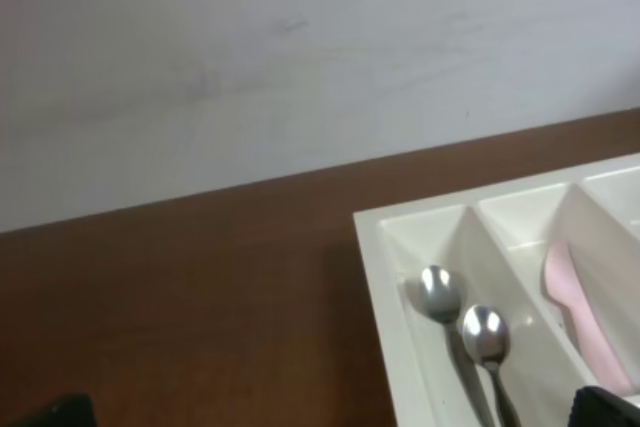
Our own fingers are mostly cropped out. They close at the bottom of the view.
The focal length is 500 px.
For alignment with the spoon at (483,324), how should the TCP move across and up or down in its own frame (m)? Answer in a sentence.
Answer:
The alignment correction needed for the spoon at (483,324) in the end effector's frame is 0.092m right and 0.112m down.
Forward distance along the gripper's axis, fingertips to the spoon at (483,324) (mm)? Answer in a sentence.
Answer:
The forward offset of the spoon at (483,324) from the gripper's fingertips along the gripper's pointing direction is 187mm.
